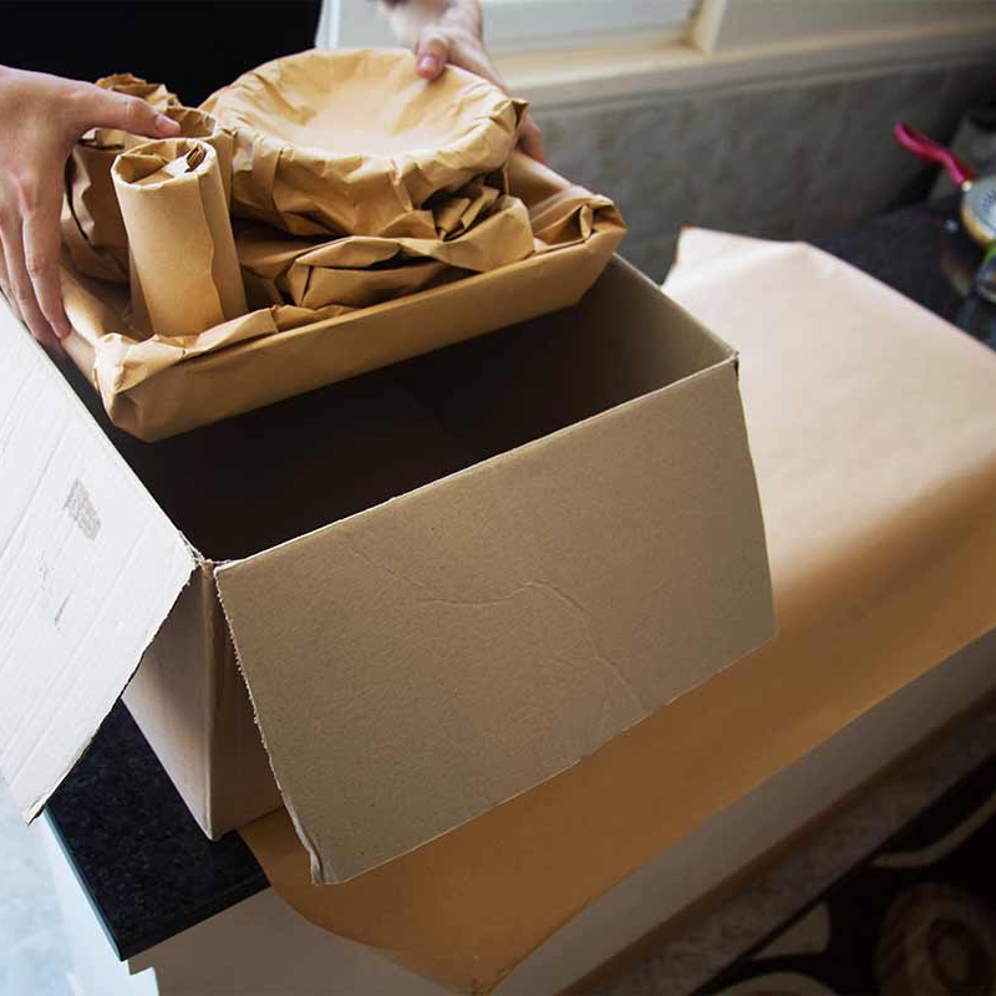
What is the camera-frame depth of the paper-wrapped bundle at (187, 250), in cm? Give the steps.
Edges: (161, 140), (195, 335)
Actual size parallel to the image plane ≈ 10.9 cm
Size in the image = sqrt((195 - 161)^2 + (335 - 140)^2) = 198 px
Focal length ≈ 1110 px
Distance = focal length * actual size / size in the image = 1110 * 10.9 / 198 = 61.1 cm
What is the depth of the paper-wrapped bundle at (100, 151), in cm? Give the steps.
Edges: (125, 74), (125, 284)
Actual size parallel to the image plane ≈ 12.9 cm
Size in the image = 284 - 74 = 210 px
Distance = focal length * actual size / size in the image = 1110 * 12.9 / 210 = 68.2 cm
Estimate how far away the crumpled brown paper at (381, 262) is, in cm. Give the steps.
Edges: (241, 272), (531, 232)
Actual size parallel to the image plane ≈ 17.7 cm
Size in the image = sqrt((531 - 241)^2 + (272 - 232)^2) = 293 px
Distance = focal length * actual size / size in the image = 1110 * 17.7 / 293 = 67.1 cm
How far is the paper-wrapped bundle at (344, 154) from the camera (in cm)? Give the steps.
Edges: (203, 109), (525, 111)
Actual size parallel to the image plane ≈ 21.7 cm
Size in the image = sqrt((525 - 203)^2 + (111 - 109)^2) = 322 px
Distance = focal length * actual size / size in the image = 1110 * 21.7 / 322 = 74.8 cm
